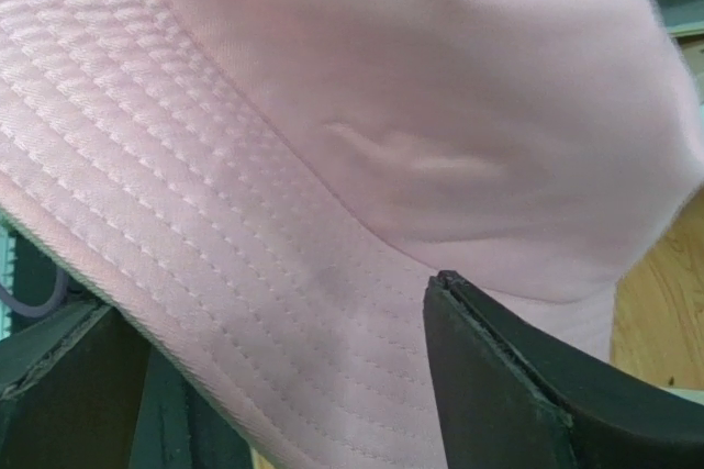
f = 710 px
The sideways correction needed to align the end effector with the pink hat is 3.6cm left.
